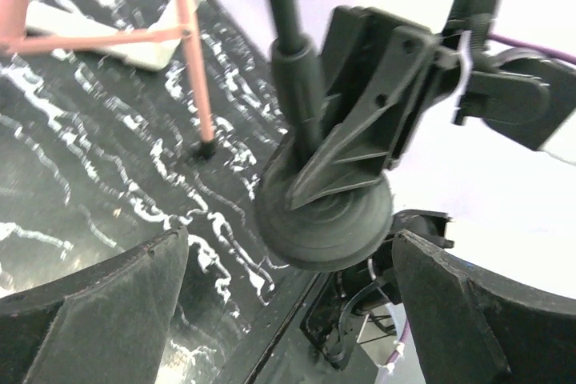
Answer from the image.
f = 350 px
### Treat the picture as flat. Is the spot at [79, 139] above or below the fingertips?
The spot at [79, 139] appears above the fingertips in the picture.

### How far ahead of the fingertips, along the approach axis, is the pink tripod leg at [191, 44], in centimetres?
The gripper's remaining advance to be level with the pink tripod leg at [191, 44] is 20.2cm.

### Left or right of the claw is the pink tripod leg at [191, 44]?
For alignment with the pink tripod leg at [191, 44], the direction of travel is left.

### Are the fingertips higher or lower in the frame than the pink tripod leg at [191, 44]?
The fingertips are lower in the frame.

